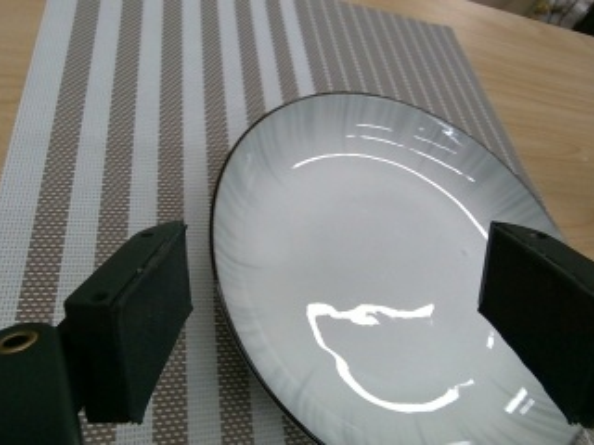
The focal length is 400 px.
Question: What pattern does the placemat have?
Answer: Light and dark stripes

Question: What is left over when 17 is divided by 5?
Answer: The remainder is 2.

Question: is the point at (435, 347) behind the point at (153, 39) depth-wise
(Y/N)
Answer: N

Question: Measure how far the plate at (362, 241) and the point at (180, 97) are from each other.
Answer: ~12.0 centimeters

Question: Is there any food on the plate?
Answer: No, it's empty.

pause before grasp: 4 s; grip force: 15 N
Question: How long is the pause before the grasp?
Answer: 4 s

Question: Give me the range from the camera to the plate at (362, 241).
Answer: ~20.1 centimeters

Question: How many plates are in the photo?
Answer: There is one plate.

